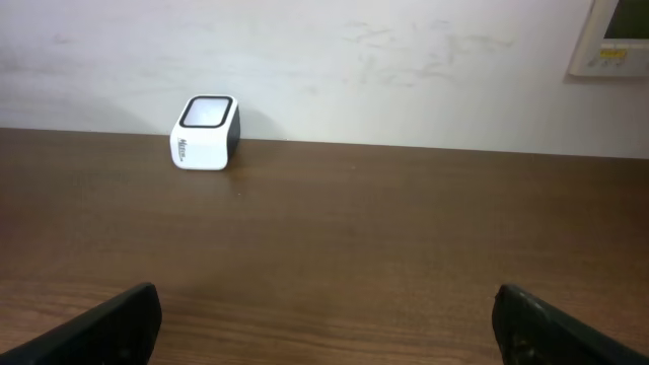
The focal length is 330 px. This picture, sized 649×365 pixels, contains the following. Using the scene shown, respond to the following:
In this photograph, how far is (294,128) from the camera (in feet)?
2.069

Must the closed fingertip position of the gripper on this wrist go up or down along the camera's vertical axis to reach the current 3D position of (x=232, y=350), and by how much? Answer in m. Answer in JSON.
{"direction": "down", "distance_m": 0.101}

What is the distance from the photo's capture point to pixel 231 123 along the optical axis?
533mm

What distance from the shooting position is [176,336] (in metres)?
0.273

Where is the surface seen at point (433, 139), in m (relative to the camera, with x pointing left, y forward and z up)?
(-0.208, 0.611, 0.078)

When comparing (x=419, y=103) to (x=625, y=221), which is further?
(x=419, y=103)

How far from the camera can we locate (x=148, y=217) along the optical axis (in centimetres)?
41.9

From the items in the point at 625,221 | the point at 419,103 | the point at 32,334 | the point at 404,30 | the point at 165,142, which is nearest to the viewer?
the point at 32,334

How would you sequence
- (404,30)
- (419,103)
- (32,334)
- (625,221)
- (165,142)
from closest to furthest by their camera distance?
(32,334), (625,221), (404,30), (419,103), (165,142)

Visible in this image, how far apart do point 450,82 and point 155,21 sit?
0.516m

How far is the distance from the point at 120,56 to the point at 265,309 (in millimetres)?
555

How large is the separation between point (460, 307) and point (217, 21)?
551mm

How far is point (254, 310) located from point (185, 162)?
1.031 feet

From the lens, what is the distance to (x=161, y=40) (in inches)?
22.64

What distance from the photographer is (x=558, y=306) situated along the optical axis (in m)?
0.305

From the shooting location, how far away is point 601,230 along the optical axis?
1.336ft

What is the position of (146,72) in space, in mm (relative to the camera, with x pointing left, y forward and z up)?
(324, 605, 202)

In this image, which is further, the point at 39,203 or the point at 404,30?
the point at 404,30

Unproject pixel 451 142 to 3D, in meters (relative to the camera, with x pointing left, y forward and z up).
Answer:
(-0.242, 0.610, 0.072)

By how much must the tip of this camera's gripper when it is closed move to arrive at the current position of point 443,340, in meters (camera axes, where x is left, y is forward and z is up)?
(-0.103, 0.179, -0.098)

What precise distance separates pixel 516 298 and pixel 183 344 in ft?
0.875

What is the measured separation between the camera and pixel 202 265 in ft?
1.135

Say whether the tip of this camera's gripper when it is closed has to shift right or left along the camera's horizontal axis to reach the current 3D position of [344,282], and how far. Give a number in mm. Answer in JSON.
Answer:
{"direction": "right", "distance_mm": 23}

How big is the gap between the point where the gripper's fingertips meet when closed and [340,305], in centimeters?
22.4

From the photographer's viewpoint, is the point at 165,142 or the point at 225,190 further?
the point at 165,142

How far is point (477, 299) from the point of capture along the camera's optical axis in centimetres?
31.1

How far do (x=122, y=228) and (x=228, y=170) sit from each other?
17.8 centimetres
